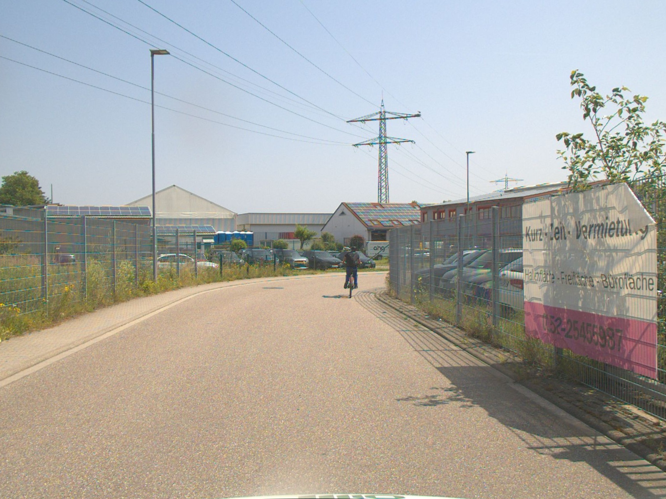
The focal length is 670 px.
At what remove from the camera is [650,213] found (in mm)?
6721

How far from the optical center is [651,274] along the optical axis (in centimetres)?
609

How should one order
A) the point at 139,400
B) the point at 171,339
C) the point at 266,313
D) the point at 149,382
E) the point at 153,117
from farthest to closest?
the point at 153,117
the point at 266,313
the point at 171,339
the point at 149,382
the point at 139,400

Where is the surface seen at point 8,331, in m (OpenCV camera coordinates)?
(-5.13, 1.24, 10.49)

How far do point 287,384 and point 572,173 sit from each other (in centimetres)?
400

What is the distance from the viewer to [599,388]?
286 inches

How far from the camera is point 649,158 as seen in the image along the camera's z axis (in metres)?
7.58

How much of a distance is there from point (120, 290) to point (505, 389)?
41.8 feet

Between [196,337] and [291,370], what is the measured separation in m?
3.32

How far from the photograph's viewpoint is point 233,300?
19.2 meters

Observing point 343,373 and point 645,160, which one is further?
point 343,373

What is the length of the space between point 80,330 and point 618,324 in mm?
8809

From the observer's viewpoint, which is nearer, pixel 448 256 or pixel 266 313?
pixel 448 256

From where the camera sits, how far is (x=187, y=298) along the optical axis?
1962 centimetres

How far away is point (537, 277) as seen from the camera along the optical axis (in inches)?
349

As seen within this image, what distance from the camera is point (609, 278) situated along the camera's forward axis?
6924mm

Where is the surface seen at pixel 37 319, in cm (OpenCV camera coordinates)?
(-533, 122, 1199)

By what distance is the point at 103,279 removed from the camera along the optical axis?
15.8 m

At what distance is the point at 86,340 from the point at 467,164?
38.8m

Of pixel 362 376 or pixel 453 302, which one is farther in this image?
pixel 453 302

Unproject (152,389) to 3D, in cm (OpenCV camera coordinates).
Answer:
(-190, 141, 704)

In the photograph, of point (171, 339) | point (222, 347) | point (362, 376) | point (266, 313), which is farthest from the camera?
point (266, 313)

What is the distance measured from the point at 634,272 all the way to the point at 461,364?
121 inches
